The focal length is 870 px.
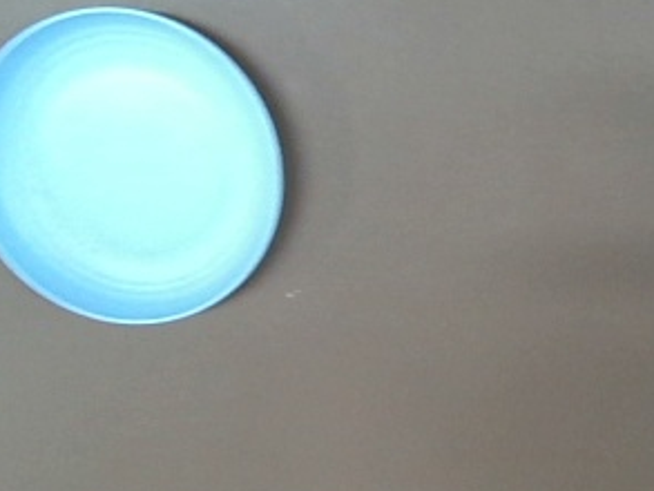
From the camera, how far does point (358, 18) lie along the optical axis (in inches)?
21.25

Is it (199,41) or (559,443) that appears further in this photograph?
(559,443)

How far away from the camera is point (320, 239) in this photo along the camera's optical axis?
578mm

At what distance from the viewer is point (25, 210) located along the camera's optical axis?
1.931 feet

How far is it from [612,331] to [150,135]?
0.330 metres

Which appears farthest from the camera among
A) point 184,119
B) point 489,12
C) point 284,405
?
point 284,405

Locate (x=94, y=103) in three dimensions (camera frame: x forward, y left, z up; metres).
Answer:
(0.572, 0.145, 0.089)

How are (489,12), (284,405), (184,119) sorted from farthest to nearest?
(284,405) → (184,119) → (489,12)

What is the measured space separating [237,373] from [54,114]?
207mm

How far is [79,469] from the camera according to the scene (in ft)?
2.124

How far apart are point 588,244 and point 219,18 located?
274 millimetres

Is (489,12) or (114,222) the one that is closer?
(489,12)

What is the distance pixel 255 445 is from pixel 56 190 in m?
0.219

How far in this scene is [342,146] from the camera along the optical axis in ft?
1.840

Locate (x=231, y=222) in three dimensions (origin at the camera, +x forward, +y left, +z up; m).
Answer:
(0.573, 0.060, 0.015)

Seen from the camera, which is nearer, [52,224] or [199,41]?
[199,41]

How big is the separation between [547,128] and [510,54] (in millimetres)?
52

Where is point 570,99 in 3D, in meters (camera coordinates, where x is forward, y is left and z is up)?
(0.533, -0.153, 0.092)

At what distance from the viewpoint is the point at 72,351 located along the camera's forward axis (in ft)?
2.045

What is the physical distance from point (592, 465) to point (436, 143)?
0.834 ft

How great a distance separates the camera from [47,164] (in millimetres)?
586

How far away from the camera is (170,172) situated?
22.65 inches

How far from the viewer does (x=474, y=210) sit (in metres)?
0.559
